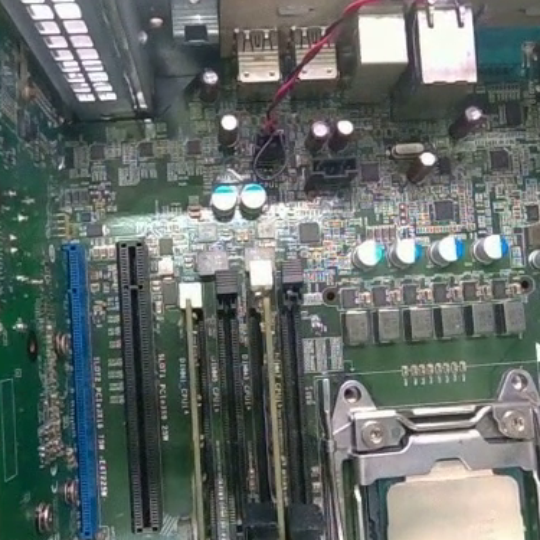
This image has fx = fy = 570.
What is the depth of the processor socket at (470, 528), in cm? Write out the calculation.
Physical size ≈ 4.4 cm
Edges: (388, 528), (524, 528)
Size in the image = 524 - 388 = 136 px
Distance from the camera = focal length · physical size / size in the image = 570 · 4.4 / 136 = 18.4 cm
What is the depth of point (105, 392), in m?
0.18
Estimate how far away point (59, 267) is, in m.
0.17
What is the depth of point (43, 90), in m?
0.16
